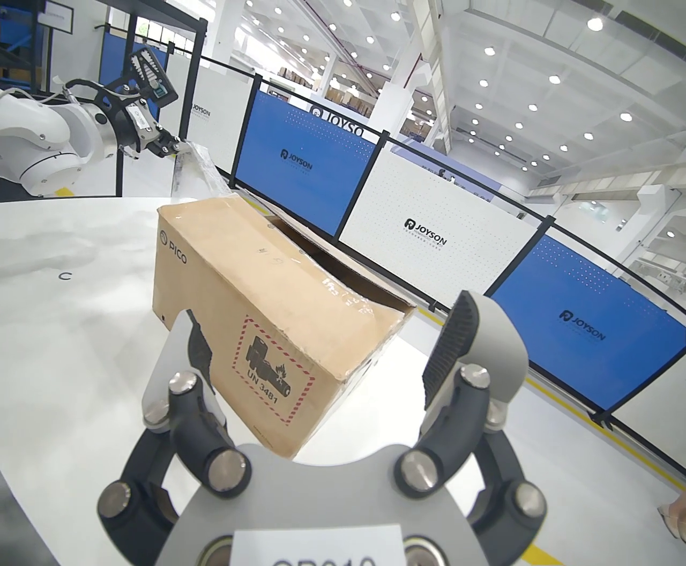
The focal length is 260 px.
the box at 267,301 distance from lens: 25.9 cm
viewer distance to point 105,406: 27.7 cm
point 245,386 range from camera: 30.1 cm
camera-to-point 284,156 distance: 265.8 cm
